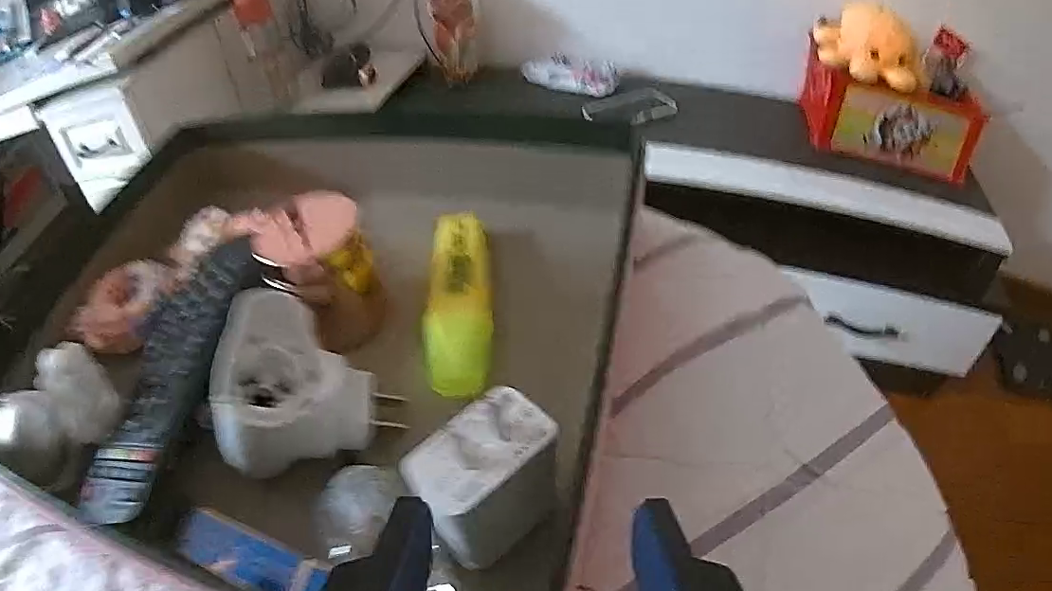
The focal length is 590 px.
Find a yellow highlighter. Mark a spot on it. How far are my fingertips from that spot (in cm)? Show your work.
Where the fingertips would meet: pixel (532, 529), depth ~ 12.9 cm
Yellow highlighter: pixel (457, 320), depth ~ 22.5 cm
Forward = object depth - fingertip depth = 22.5 - 12.9 = 9.6 cm
Right of the fingertips ~ -2.8 cm
Down from the fingertips ~ -5.5 cm
Total distance = sqrt(forward**2 + right**2 + down**2) = sqrt(9.6**2 + (-2.8)**2 + (-5.5)**2) = 11.4 cm
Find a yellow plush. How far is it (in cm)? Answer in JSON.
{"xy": [868, 42], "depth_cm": 72.0}
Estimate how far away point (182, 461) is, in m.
0.207
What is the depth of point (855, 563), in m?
0.171
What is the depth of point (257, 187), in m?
0.315
